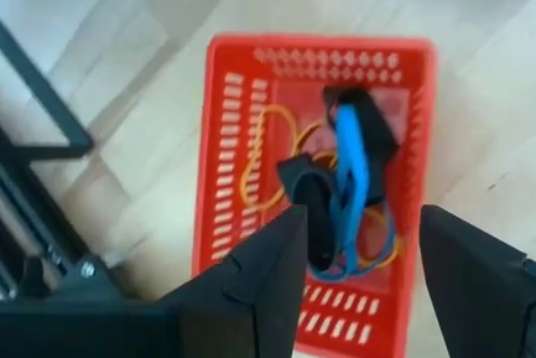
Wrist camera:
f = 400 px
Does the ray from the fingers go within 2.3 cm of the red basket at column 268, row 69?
No.

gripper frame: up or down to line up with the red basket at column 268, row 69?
Up.

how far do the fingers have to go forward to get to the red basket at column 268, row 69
Approx. 5.5 in.

